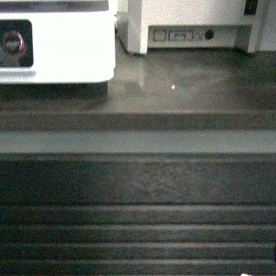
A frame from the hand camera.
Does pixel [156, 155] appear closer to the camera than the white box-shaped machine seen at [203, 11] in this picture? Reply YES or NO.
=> YES
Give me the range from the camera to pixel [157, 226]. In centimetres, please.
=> 32.2cm
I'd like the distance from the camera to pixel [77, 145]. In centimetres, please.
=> 28.4cm
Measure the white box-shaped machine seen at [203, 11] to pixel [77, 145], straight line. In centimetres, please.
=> 26.5cm
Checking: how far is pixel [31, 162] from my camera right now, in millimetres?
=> 282mm
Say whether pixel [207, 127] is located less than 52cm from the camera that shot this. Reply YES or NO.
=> YES
